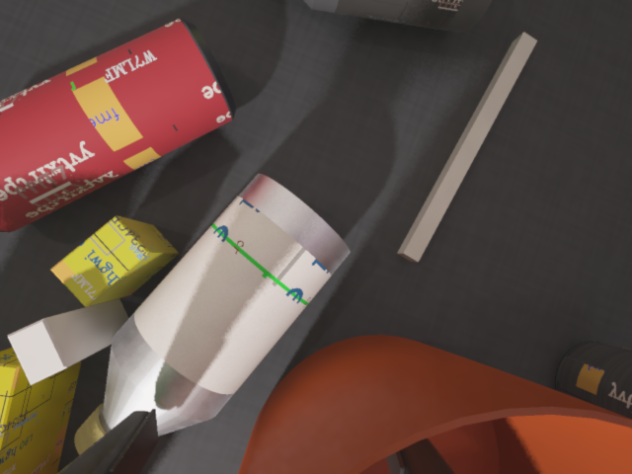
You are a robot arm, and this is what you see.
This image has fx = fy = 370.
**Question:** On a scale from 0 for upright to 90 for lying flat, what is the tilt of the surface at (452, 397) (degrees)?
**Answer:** 4°

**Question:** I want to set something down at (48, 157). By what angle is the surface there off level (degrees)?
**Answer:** 34°

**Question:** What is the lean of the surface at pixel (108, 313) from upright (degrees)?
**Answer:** 0°

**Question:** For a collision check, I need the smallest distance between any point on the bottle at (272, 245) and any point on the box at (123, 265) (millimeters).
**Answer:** 9 mm

